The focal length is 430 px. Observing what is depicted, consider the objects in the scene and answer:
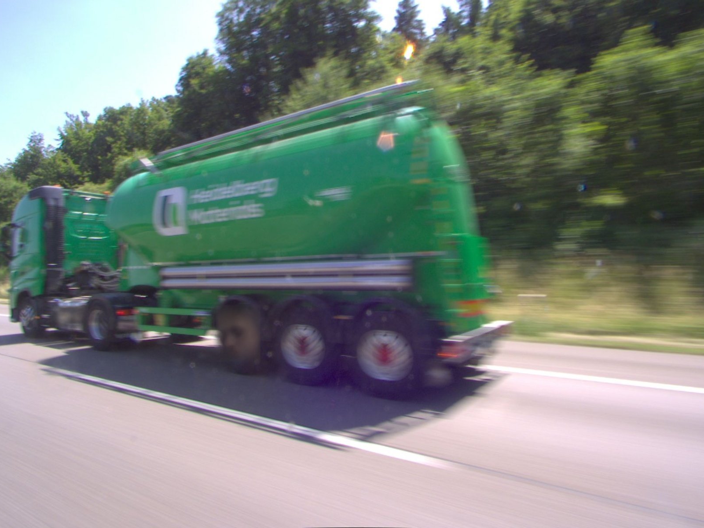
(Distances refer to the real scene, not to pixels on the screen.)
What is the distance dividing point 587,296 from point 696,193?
5.96m

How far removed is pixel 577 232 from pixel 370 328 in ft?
38.8

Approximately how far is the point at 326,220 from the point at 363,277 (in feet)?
3.04

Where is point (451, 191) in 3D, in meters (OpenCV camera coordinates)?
(1.16, -0.82, 5.05)

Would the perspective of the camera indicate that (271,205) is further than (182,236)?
No

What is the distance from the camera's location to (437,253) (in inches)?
216

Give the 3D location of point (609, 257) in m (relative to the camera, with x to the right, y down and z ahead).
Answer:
(8.22, -0.21, 13.77)

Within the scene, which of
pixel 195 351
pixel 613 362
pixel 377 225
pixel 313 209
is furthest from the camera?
pixel 195 351

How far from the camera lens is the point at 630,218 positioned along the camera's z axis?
15705 millimetres

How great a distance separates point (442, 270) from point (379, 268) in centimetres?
79

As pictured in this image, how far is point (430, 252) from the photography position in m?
5.65

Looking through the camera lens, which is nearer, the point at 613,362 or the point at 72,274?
the point at 613,362

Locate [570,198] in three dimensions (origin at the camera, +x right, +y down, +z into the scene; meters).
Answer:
(8.82, -2.53, 17.39)

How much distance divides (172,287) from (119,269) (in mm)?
2472

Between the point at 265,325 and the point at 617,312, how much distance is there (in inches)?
389

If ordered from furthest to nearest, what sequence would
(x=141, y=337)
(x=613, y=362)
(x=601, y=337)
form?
(x=601, y=337) → (x=141, y=337) → (x=613, y=362)

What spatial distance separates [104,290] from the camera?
10849 mm

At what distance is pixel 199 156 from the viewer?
25.2 ft

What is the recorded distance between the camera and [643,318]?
35.9ft

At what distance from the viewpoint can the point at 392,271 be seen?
5376mm

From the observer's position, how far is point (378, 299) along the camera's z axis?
5405 mm

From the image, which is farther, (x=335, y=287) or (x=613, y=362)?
(x=613, y=362)

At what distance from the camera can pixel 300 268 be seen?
6116mm
